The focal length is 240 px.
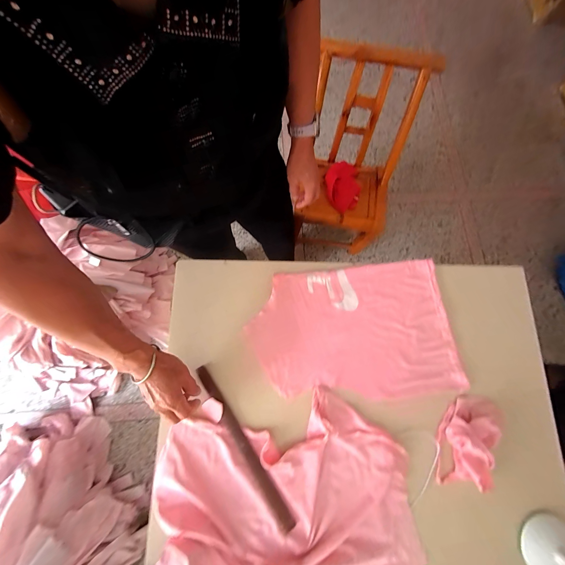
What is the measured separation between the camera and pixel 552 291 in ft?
3.769

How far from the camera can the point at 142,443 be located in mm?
996

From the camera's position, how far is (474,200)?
1.243m

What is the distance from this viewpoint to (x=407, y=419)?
47.1 cm

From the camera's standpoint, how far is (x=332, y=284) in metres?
0.528

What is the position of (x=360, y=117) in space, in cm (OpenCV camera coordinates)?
(42.9, -91.4, 133.7)

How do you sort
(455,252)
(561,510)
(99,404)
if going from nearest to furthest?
(561,510) → (99,404) → (455,252)

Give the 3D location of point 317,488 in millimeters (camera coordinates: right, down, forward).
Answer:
(63, 376, 442)

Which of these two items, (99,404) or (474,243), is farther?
(474,243)

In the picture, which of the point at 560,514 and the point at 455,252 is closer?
the point at 560,514

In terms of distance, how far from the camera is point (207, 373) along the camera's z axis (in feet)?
1.571

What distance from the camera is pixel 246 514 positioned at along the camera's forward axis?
43.0cm

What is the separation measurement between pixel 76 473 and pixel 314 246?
1318 mm

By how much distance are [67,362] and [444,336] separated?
1.150 metres

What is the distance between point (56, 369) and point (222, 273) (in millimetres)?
815

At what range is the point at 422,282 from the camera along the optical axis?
530 millimetres

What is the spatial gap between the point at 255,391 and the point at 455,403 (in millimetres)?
400

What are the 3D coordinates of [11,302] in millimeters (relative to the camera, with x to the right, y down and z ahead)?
(-284, 21, 253)

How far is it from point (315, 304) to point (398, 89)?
5.111ft

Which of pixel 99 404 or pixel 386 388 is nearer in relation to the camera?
pixel 386 388

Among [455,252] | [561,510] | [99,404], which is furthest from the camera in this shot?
[455,252]

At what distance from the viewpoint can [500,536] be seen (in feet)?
1.444

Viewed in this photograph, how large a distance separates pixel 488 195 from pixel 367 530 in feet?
4.944
